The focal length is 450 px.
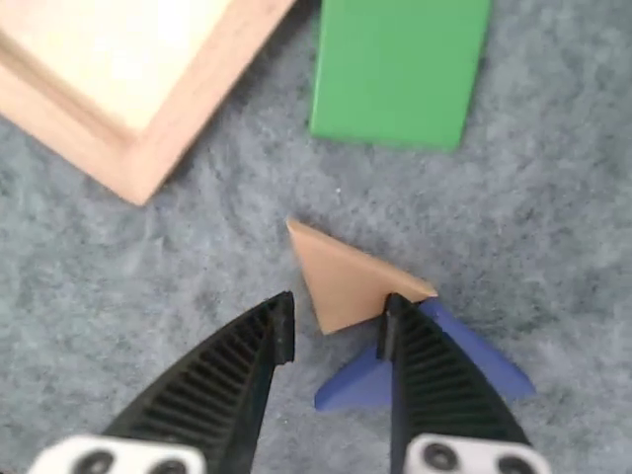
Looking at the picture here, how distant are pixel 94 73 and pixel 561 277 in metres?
0.136

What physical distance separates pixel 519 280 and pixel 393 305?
4.4 centimetres

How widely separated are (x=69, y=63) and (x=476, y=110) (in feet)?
0.321

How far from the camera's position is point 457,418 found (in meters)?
0.082

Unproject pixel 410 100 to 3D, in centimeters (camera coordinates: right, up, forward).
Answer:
(2.3, 3.0, 10.2)

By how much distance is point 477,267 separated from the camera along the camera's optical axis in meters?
0.130

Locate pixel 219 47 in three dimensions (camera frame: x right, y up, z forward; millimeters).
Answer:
(-19, 39, 96)

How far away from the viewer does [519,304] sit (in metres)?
0.135

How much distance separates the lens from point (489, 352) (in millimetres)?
129

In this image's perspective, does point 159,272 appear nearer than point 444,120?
No

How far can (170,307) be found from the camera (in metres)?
0.130

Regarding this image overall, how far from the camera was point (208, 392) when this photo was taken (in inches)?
3.46

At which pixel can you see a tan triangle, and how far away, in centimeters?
[346, 281], 12.0 centimeters

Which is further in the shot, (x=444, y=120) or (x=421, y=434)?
(x=444, y=120)

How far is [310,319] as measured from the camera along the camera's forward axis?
0.133 m

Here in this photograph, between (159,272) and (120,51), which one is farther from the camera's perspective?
(159,272)

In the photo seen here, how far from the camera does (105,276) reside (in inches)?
4.94

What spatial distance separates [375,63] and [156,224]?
0.227 feet
